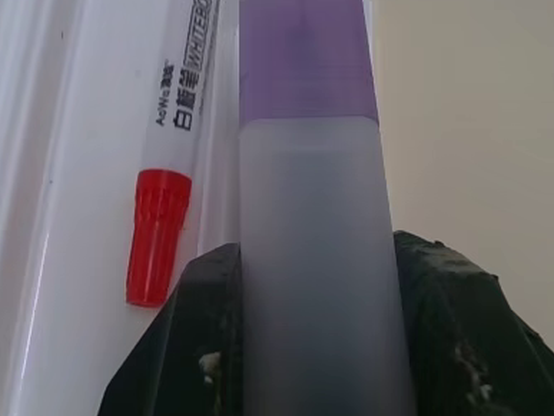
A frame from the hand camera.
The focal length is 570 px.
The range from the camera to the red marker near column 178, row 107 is 143 mm.
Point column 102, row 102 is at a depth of 161 mm.
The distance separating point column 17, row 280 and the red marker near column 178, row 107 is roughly 60 mm.
